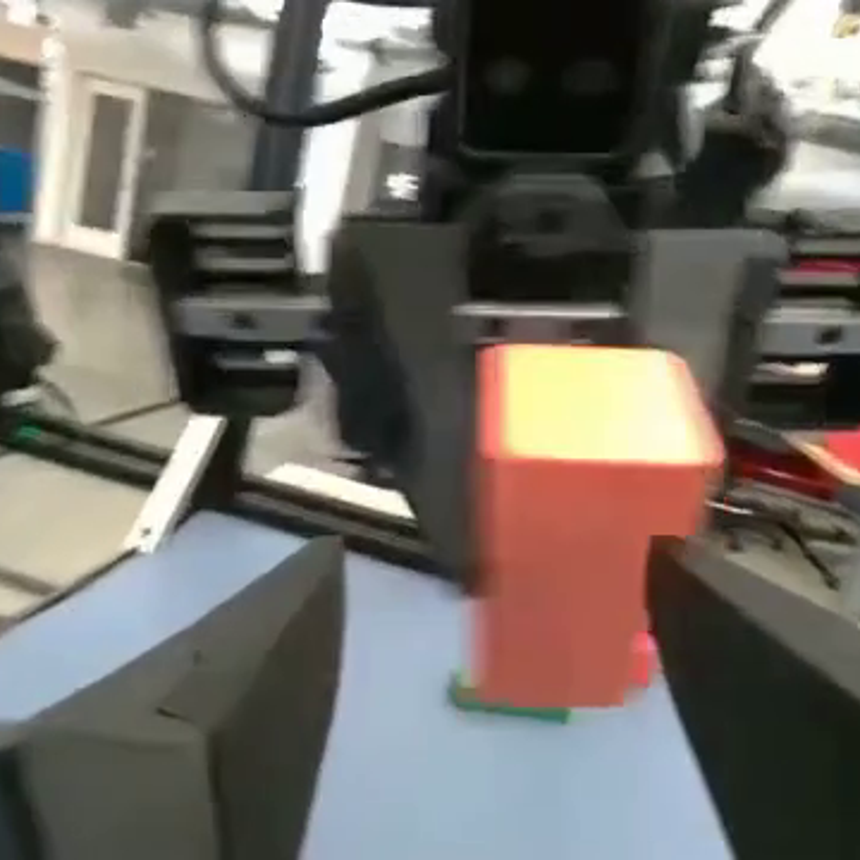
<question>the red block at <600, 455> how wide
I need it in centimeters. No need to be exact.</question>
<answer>Approximately 3 cm.</answer>
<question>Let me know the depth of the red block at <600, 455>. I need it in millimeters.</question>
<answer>Close to 109 mm.</answer>
